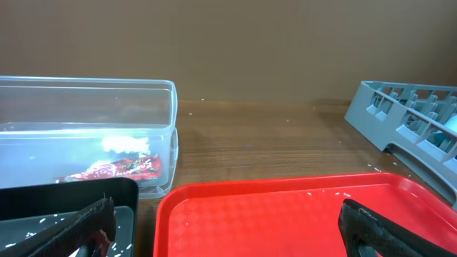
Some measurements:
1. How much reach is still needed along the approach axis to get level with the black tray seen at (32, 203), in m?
0.128 m
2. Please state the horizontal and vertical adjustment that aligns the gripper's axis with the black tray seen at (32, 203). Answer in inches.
left by 8.9 in and down by 4.8 in
